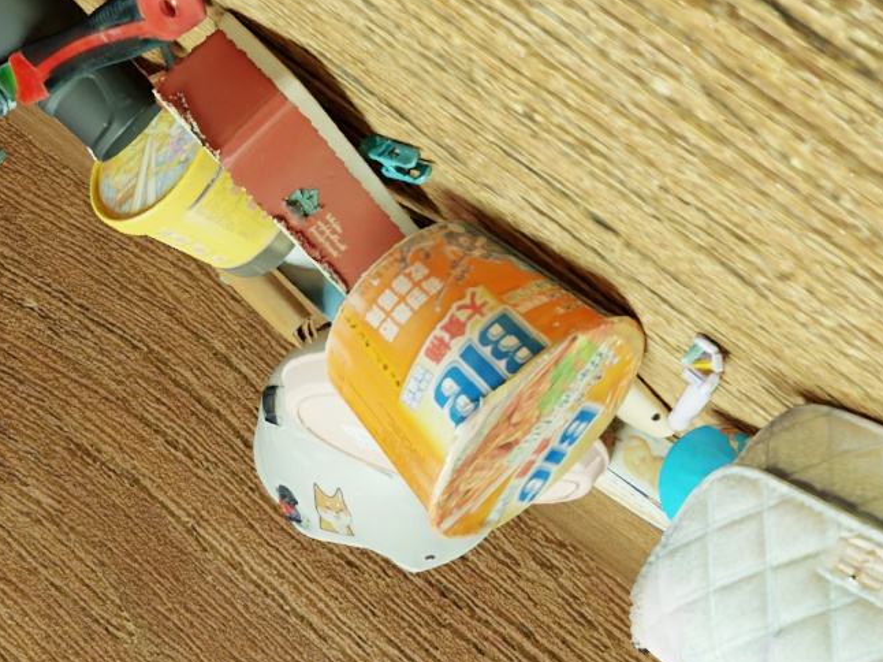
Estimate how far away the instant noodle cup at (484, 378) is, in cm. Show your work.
Opposite edges: (337, 312), (583, 455)
Real size ≈ 15.2 cm
Apparent size = sqrt((583 - 337)^2 + (455 - 312)^2) = 285 px
Focal length ≈ 1250 px
Depth = focal length * real size / apparent size = 1250 * 15.2 / 285 = 66.7 cm
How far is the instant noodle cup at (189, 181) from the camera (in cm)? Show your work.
Opposite edges: (145, 125), (275, 268)
Real size ≈ 13.3 cm
Apparent size = sqrt((275 - 145)^2 + (268 - 125)^2) = 193 px
Depth = focal length * real size / apparent size = 1250 * 13.3 / 193 = 86.1 cm
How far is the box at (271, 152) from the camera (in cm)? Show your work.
Opposite edges: (194, 48), (383, 255)
Real size ≈ 15.4 cm
Apparent size = sqrt((383 - 194)^2 + (255 - 48)^2) = 280 px
Depth = focal length * real size / apparent size = 1250 * 15.4 / 280 = 68.8 cm
